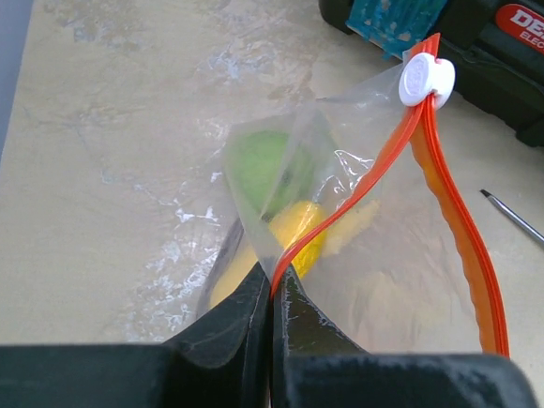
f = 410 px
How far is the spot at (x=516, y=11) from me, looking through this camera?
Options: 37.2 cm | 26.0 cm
26.0 cm
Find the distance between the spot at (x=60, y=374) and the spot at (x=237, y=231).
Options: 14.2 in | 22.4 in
14.2 in
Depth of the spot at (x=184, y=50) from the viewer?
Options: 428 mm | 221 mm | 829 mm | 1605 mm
428 mm
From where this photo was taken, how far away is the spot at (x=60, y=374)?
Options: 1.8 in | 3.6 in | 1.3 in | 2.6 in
1.3 in
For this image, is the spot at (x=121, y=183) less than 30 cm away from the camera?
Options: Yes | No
No
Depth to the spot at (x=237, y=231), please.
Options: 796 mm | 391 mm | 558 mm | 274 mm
391 mm
